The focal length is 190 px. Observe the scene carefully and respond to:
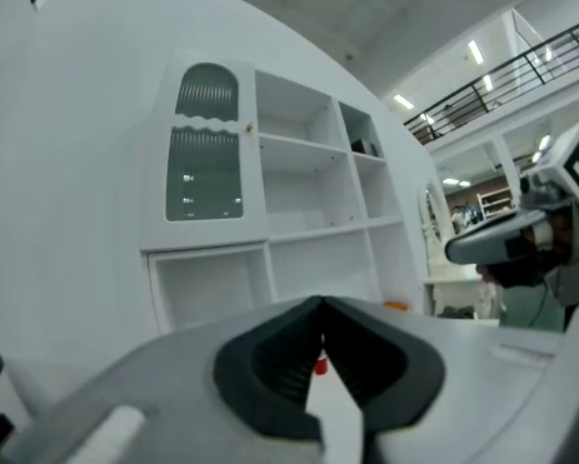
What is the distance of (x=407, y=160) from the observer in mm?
1481

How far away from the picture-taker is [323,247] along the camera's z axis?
0.890 metres

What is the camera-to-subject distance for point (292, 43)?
3.469 ft

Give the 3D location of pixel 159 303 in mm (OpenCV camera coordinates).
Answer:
(-286, 162, 376)

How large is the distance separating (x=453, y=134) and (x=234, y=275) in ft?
15.075

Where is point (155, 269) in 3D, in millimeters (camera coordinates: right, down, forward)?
(-294, 88, 379)

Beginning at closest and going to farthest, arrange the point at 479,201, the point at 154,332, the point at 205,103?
the point at 154,332 < the point at 205,103 < the point at 479,201

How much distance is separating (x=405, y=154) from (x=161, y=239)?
1933mm

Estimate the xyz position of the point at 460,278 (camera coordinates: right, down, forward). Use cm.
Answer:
(116.8, 36.5, 100.7)

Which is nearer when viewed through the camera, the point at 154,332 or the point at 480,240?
the point at 480,240

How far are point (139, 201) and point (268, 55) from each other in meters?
1.212

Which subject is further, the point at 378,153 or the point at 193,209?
the point at 378,153

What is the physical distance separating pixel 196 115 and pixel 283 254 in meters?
0.590

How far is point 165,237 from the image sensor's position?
1.256ft

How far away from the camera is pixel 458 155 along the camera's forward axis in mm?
2892

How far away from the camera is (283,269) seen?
78.4 cm

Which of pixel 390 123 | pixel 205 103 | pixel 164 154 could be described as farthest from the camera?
pixel 390 123

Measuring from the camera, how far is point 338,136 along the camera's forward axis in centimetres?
74.0

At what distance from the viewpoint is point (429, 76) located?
290.0 centimetres

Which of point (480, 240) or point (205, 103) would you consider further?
point (205, 103)

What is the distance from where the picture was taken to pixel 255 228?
0.479 m

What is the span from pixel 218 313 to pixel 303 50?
1.810 m

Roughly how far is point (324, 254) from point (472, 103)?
450.1 cm
